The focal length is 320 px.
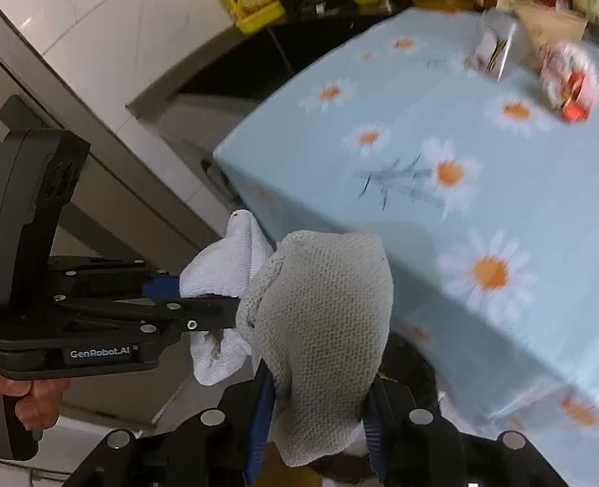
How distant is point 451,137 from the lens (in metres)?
0.20

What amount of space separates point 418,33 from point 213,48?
1.760ft

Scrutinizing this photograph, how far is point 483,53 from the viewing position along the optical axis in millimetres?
217

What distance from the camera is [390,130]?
9.18 inches

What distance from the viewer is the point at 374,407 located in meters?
0.08

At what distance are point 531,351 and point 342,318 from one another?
0.328ft

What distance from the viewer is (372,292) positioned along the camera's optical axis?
0.337 ft

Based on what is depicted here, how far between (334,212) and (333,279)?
0.355ft

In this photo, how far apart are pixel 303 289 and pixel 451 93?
0.24 meters

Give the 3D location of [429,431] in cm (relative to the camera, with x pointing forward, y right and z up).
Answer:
(6.5, 3.3, -4.7)

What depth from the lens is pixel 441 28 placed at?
324 millimetres

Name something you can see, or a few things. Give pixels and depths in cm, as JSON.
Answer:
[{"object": "daisy-print tablecloth", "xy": [547, 248], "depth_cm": 13.2}]

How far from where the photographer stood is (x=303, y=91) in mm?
329

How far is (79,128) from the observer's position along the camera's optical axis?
0.58m

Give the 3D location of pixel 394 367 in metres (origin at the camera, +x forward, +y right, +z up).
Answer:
(0.490, 0.162, -0.210)

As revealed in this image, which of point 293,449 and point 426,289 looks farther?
point 426,289

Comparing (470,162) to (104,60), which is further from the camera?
(104,60)

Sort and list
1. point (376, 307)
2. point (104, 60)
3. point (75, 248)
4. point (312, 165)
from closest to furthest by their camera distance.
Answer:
point (376, 307), point (312, 165), point (104, 60), point (75, 248)
